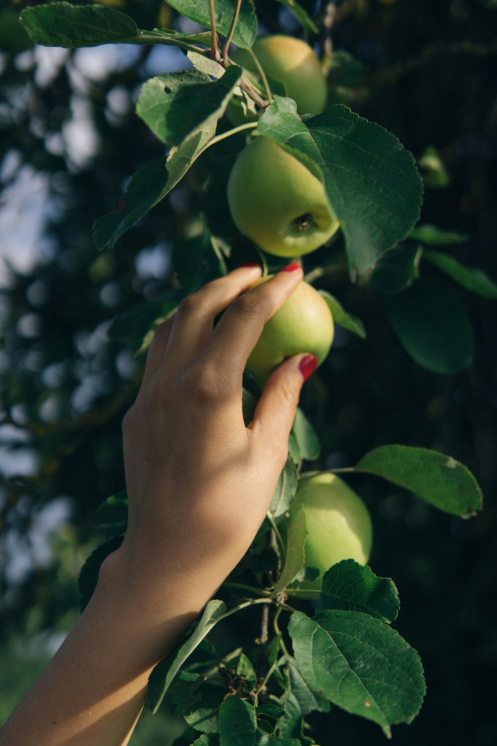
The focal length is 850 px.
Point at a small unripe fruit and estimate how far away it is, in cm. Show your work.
Position in the image: (278, 201)
Opposite edges: (242, 150), (313, 250)
Size in the image = sqrt((313 - 242)^2 + (250 - 150)^2) = 123 px
Physical size ≈ 5.9 cm
Depth = focal length * physical size / size in the image = 850 * 5.9 / 123 = 40.8 cm
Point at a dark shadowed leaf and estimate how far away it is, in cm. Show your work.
Position in the image: (427, 477)
Opposite edges: (369, 453), (480, 499)
Size in the image = sqrt((480 - 369)^2 + (499 - 453)^2) = 120 px
Physical size ≈ 6.2 cm
Depth = focal length * physical size / size in the image = 850 * 6.2 / 120 = 43.9 cm
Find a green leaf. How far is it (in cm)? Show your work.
Position in the image: (162, 171)
Opposite edges: (98, 247), (238, 68)
Size in the image = sqrt((238 - 98)^2 + (247 - 68)^2) = 227 px
Physical size ≈ 9.2 cm
Depth = focal length * physical size / size in the image = 850 * 9.2 / 227 = 34.4 cm
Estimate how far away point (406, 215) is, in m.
0.329
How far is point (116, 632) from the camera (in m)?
0.347
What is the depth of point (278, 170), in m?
0.404
